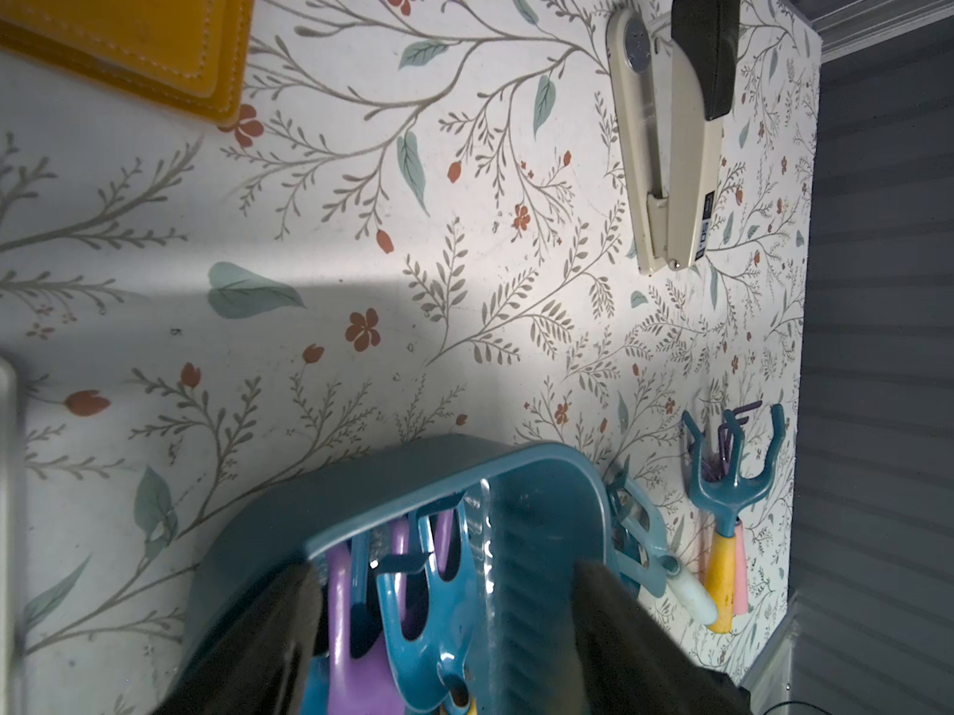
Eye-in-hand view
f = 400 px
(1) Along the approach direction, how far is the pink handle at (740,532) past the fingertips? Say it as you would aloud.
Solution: Twenty-one centimetres
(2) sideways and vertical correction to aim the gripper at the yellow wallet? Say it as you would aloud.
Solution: Left seven centimetres; up eleven centimetres
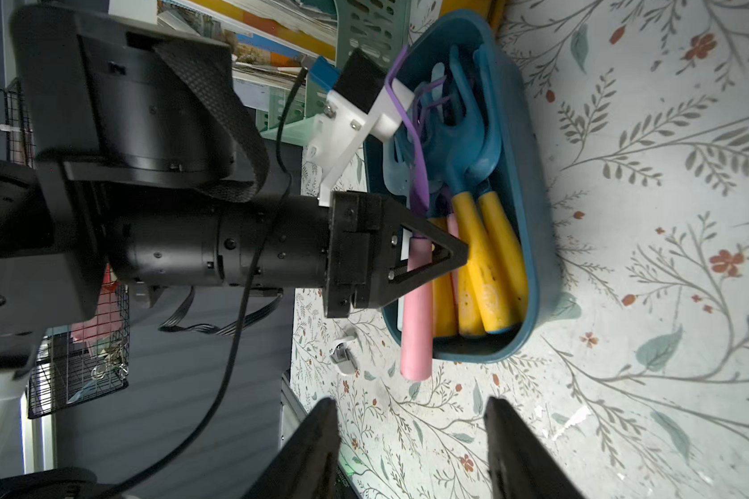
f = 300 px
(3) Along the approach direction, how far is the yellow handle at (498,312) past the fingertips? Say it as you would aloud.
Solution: Eleven centimetres
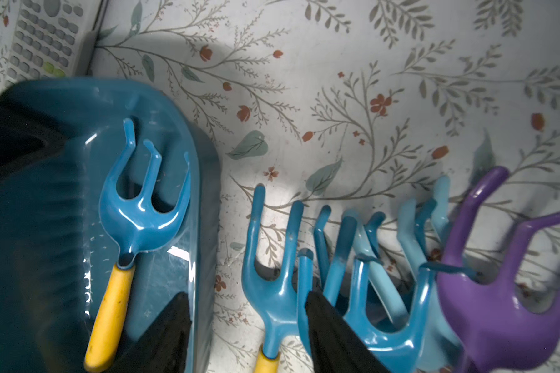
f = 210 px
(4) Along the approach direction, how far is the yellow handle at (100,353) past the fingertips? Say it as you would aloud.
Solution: Four centimetres
